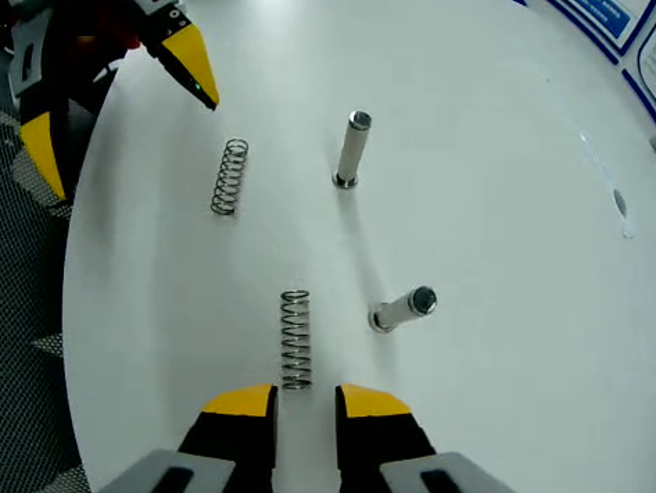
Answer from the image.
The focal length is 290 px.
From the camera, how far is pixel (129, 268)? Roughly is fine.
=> 153 mm
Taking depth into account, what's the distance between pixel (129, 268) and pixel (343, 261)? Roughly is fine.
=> 134 mm
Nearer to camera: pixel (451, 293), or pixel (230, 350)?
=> pixel (230, 350)
